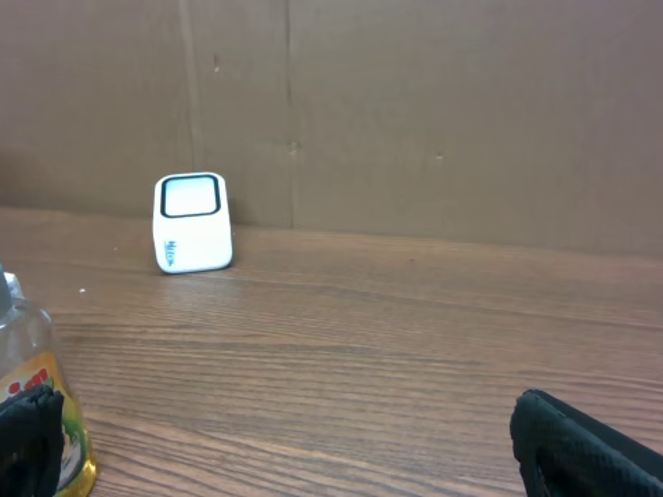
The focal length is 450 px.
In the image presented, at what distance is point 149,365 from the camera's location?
1.240 ft

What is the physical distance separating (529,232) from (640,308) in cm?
15.8

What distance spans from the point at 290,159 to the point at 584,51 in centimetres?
36.1

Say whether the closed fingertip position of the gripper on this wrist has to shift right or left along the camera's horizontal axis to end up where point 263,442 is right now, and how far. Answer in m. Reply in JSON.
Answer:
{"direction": "left", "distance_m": 0.041}

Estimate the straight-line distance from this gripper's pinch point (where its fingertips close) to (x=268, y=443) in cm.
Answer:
24.1

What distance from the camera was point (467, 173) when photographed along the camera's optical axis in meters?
0.582

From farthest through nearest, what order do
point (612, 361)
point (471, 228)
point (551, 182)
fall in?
1. point (471, 228)
2. point (551, 182)
3. point (612, 361)

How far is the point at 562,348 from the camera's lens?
0.414 meters

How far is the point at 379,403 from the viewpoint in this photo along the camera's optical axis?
347mm

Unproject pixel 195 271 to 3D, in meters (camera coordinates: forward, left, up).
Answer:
(0.529, 0.165, -0.027)

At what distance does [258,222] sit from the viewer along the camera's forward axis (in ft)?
2.179

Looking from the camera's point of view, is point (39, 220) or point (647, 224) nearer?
point (647, 224)

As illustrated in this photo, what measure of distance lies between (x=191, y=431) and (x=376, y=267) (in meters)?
0.301

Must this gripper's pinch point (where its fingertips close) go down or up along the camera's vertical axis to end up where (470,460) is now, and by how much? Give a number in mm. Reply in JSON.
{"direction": "down", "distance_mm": 107}

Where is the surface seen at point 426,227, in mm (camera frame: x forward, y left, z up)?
(621, -127, 29)

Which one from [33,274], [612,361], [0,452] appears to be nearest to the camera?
[0,452]

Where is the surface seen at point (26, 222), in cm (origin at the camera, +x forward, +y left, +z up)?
(66.3, 47.7, 4.0)

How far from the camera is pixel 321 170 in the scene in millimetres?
613

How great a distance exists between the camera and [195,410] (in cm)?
33.5

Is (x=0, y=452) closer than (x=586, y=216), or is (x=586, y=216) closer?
(x=0, y=452)

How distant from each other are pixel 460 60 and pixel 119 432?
51.2cm

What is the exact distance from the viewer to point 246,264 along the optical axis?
0.553 m

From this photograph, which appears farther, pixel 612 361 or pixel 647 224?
pixel 647 224

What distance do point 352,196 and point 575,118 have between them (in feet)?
0.911

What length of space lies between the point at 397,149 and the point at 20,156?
60.7 cm

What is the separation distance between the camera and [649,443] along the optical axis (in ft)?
1.058

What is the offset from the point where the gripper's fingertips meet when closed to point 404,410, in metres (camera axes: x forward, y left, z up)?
(0.248, -0.061, -0.088)
